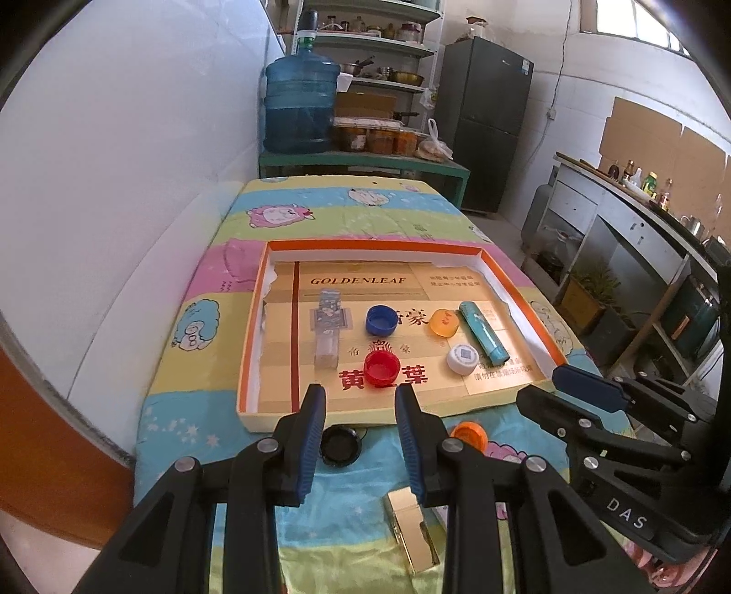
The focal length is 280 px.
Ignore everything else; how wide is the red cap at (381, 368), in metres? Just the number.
0.032
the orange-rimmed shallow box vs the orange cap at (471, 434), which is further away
orange-rimmed shallow box
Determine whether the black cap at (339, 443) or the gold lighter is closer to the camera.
gold lighter
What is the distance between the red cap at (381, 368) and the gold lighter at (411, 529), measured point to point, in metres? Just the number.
0.137
